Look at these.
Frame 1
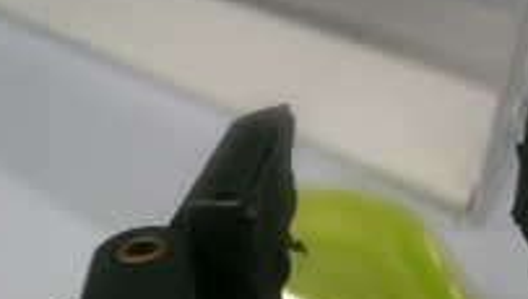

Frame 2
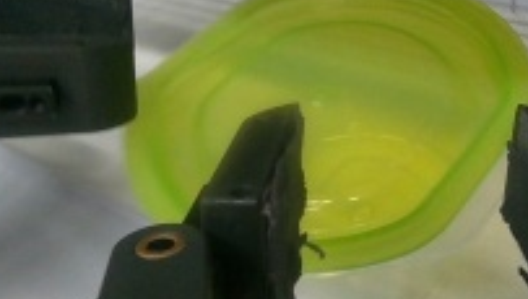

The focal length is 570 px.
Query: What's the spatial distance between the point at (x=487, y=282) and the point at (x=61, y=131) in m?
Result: Approximately 0.125 metres
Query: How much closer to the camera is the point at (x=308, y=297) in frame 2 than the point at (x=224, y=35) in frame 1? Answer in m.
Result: 0.151 metres
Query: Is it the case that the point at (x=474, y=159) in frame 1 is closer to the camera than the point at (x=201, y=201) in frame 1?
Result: No
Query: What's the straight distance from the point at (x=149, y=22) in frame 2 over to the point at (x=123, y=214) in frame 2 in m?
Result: Approximately 0.116 metres
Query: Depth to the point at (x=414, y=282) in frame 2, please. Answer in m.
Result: Approximately 0.172 metres
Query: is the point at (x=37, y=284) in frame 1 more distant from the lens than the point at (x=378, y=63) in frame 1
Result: No
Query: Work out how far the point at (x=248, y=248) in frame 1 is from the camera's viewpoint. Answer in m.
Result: Approximately 0.074 metres
